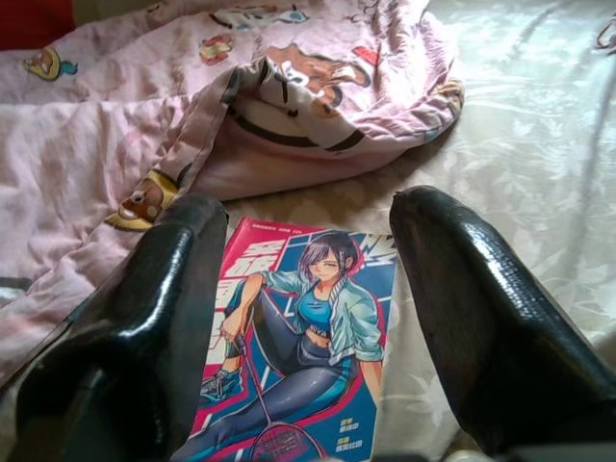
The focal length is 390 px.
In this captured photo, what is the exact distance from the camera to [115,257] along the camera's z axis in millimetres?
327

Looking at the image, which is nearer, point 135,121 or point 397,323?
point 397,323

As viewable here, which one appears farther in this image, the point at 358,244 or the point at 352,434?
the point at 358,244

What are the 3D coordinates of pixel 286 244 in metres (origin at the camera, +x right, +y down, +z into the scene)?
(-0.015, 0.017, 0.341)

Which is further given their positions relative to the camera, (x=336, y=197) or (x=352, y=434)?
(x=336, y=197)

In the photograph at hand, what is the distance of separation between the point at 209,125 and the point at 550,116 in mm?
452

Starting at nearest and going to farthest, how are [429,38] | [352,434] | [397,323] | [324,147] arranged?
1. [352,434]
2. [397,323]
3. [324,147]
4. [429,38]

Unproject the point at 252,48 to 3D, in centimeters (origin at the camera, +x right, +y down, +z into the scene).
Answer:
(-9.2, -32.1, 69.9)

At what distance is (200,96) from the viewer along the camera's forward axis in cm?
39.3

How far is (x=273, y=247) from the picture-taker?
0.340 meters

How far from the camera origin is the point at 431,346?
0.277 ft

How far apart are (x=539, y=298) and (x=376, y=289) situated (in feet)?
0.805

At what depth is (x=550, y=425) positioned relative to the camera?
6.1 cm

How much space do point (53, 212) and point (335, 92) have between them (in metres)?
0.375

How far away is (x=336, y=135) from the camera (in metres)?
0.372

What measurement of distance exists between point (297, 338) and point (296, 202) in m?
0.161

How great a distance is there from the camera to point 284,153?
0.398 m

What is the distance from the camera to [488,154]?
0.455 m

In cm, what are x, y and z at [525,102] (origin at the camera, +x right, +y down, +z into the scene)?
(31.9, -17.6, 54.9)

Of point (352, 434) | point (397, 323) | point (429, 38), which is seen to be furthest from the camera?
point (429, 38)

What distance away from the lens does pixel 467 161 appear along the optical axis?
1.459 ft

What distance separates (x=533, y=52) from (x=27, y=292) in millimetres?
826

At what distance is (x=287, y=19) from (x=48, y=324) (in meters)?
0.749
